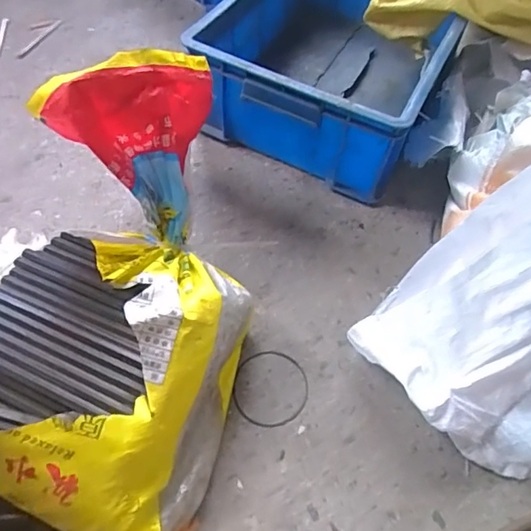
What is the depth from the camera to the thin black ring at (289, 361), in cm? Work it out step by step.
Edges: (270, 349), (270, 428)
Real size parallel to the image plane ≈ 7.9 cm
Size in pixels = 428 - 349 = 79 px
Focal length ≈ 510 px
Depth = focal length * real size / size in pixels = 510 * 7.9 / 79 = 51.0 cm
